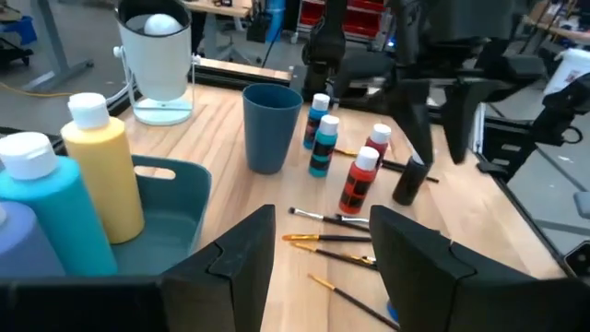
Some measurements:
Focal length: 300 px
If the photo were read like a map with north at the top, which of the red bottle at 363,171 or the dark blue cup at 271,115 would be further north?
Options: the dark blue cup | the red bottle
the dark blue cup
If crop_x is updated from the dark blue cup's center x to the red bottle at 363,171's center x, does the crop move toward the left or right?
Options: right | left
right
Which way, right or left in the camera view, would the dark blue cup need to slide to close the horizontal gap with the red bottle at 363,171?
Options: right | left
right
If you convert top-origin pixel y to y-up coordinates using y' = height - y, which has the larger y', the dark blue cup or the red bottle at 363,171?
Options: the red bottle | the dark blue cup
the dark blue cup
